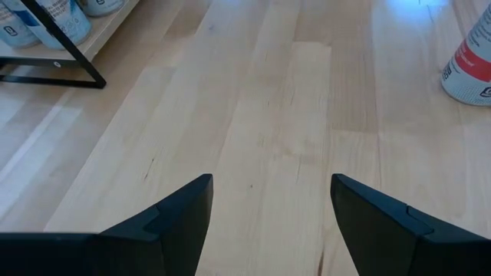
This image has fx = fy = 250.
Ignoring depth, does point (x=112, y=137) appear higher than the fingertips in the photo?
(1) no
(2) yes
(2)

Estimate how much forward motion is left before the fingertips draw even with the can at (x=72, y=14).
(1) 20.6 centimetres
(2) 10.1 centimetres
(1)

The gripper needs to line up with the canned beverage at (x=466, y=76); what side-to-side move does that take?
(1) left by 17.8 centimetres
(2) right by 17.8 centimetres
(2)

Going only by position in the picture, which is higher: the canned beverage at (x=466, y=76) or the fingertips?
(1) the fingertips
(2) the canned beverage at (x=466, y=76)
(2)

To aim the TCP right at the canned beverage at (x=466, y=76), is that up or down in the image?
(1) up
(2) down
(1)

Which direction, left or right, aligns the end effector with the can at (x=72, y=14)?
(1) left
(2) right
(1)

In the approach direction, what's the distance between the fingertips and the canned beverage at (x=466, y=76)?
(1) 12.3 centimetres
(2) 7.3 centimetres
(1)

